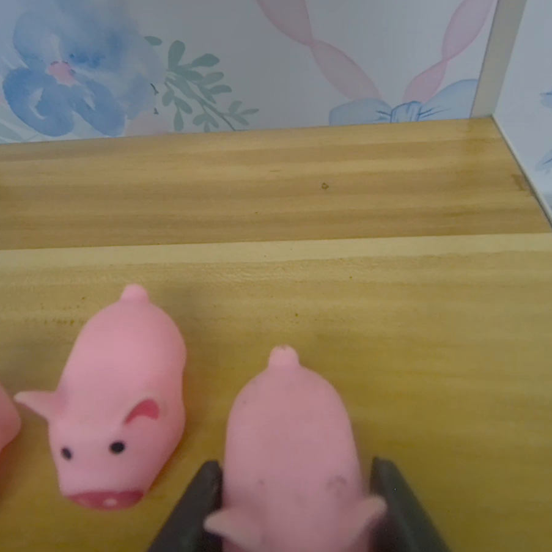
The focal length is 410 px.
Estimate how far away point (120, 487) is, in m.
0.10
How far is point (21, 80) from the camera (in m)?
0.36
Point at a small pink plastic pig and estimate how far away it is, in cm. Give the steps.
Location: (298, 515)
Opposite edges: (224, 471), (386, 508)
Size in the image = √((386 − 224)² + (508 − 471)²) = 166 px
True size ≈ 3.2 cm
Distance from the camera = focal length × true size / size in the image = 410 × 3.2 / 166 = 7.9 cm
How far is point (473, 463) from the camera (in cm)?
10.4
